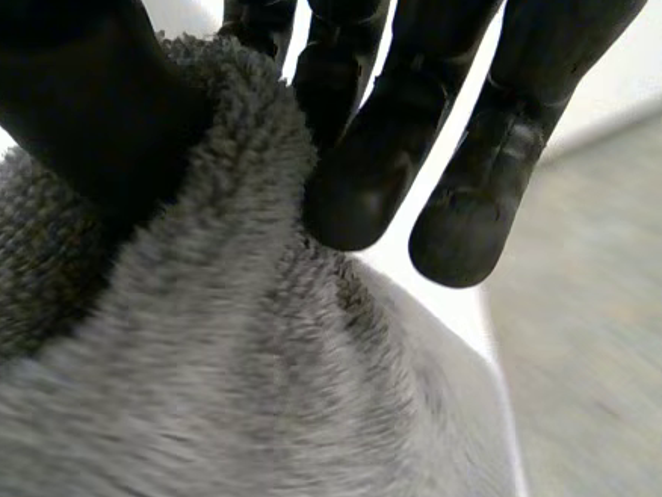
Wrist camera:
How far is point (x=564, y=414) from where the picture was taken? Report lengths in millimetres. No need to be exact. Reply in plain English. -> Seen from the camera, point (x=564, y=414) lies at a depth of 645 mm.
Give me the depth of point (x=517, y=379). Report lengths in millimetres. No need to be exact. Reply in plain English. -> The estimated depth of point (x=517, y=379) from the camera is 694 mm.
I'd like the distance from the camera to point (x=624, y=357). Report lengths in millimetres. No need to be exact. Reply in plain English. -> In this image, the depth of point (x=624, y=357) is roughly 646 mm.
